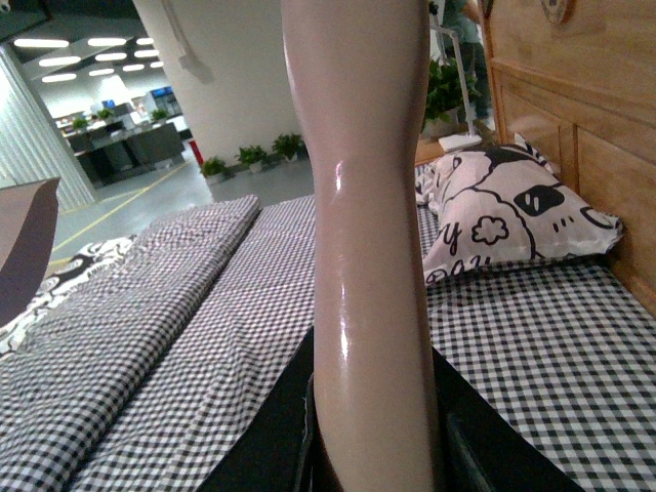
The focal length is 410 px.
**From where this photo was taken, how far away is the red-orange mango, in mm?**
I'd need a view that shows the red-orange mango, and this one doesn't.

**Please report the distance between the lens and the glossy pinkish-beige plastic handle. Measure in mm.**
82 mm

